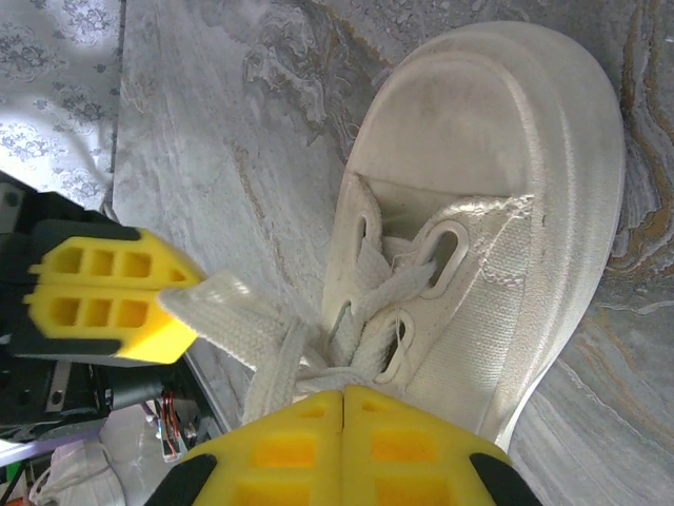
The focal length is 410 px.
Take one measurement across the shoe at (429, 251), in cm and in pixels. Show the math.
Physical size ≈ 9.8 cm
Edge pixels: (347, 165), (544, 371)
Apparent size = sqrt((544 - 347)^2 + (371 - 165)^2) = 285 px
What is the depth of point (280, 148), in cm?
26.7
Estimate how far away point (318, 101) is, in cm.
23.5
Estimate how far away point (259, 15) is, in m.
0.273
